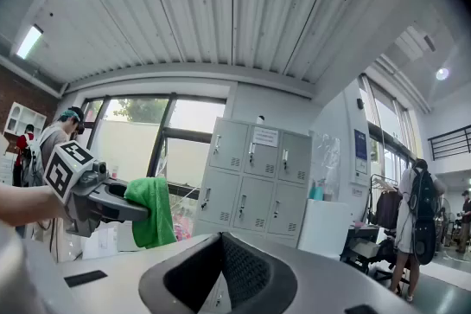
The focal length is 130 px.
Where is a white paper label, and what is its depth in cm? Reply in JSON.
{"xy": [267, 137], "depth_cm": 110.4}
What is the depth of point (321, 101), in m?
1.523
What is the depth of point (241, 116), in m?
1.615
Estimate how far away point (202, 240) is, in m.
0.093
